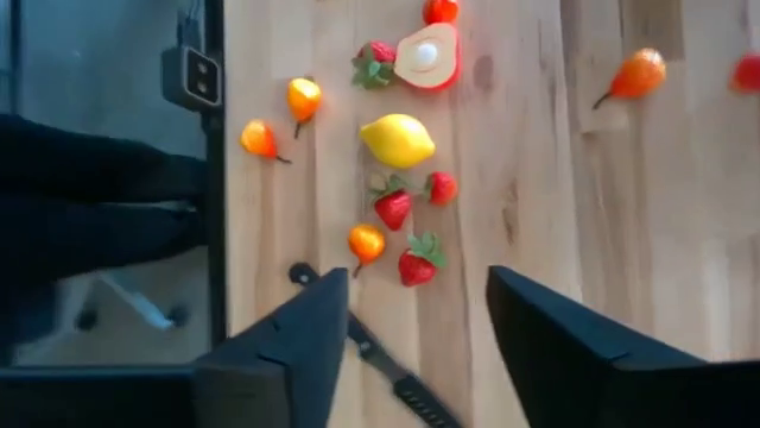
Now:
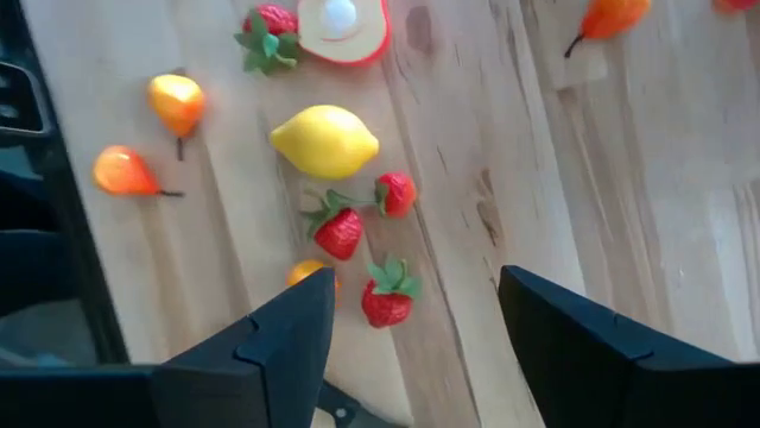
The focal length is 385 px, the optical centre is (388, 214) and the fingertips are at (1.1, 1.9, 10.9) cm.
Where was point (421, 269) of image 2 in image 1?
[449, 248]
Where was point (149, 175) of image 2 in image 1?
[273, 144]
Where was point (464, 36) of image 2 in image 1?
[515, 81]
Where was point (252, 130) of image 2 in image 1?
[348, 125]
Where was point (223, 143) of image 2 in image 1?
[327, 130]
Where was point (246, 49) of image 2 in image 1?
[356, 69]
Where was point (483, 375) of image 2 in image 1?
[482, 344]
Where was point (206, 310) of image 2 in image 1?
[287, 249]
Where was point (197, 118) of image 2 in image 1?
[314, 111]
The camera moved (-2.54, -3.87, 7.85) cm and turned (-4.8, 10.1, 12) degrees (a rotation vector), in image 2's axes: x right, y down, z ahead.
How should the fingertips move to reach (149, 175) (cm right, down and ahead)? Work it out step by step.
Same point in image 1: (273, 144)
Lens distortion: small
With the camera's turn undone = (273, 144) rotated by (4.8, -10.1, -12) degrees = (175, 139)
Shift in y = 139 - 175 = -36 px
Pixels from centre = 139 - 214 = -75 px
Depth = (focal length × move down - pixels from centre × move ahead) / shift = (385 × (-3.87) - (-75) × 7.85) / (-36) = (-1489.95 - (-588.75)) / (-36) = -901.2 / (-36) = 25.0 cm
Right of the camera ≈ -15.7 cm
Down from the camera ≈ -2.6 cm
From the fingertips = (right, down, depth) - fingertips = (-15.7, -2.6, 25.0) - (1.1, 1.9, 10.9) = (-16.8, -4.5, 14.1) cm
Is that point where the fingertips would close? no
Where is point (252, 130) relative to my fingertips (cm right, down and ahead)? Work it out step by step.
Same point in image 1: (348, 125)
Lens distortion: small
With the camera's turn undone = (348, 125) rotated by (4.8, -10.1, -12) degrees = (253, 105)
Shift in y = 105 - 130 = -25 px
Pixels from centre = 105 - 214 = -109 px
Depth = (focal length × move down - pixels from centre × move ahead) / shift = (385 × (-3.87) - (-109) × 7.85) / (-25) = (-1489.95 - (-855.65)) / (-25) = -634.3 / (-25) = 25.4 cm
Right of the camera = (x - centre x) × depth / focal length = (252 - 388) × 25.4 / 385 = -9.0 cm
Down from the camera = (y - centre y) × depth / focal length = (130 - 214) × 25.4 / 385 = -5.5 cm
From the fingertips = (right, down, depth) - fingertips = (-9.0, -5.5, 25.4) - (1.1, 1.9, 10.9) = (-10.1, -7.4, 14.5) cm
Is that point where the fingertips would close? no
